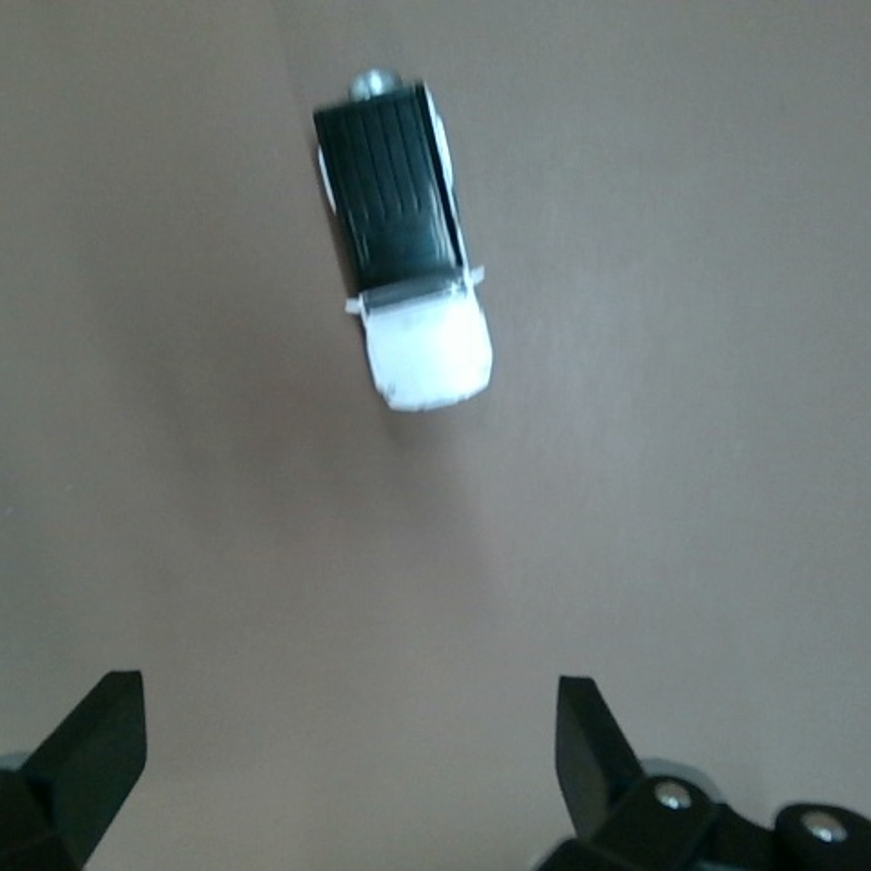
Straight-line range from the fingertips to the toy at column 400, row 234: 17.3 cm.
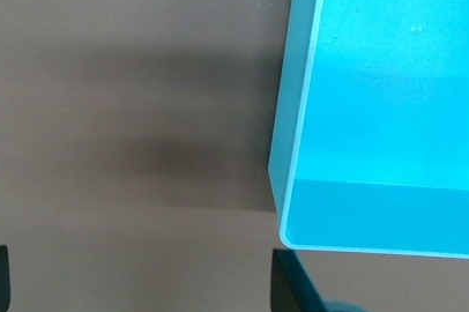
Straight-line range from the fingertips to the bin at column 412, row 27: 33.6 cm.
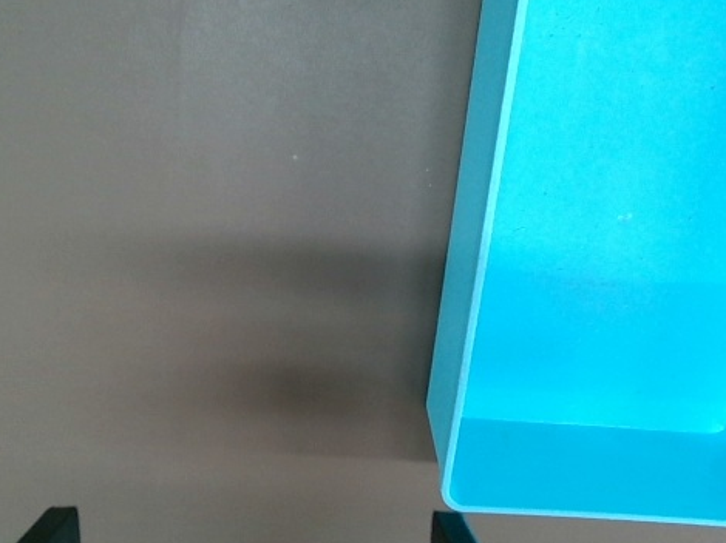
Straight-line range from the fingertips to the bin at column 620, row 244: 33.5 cm.
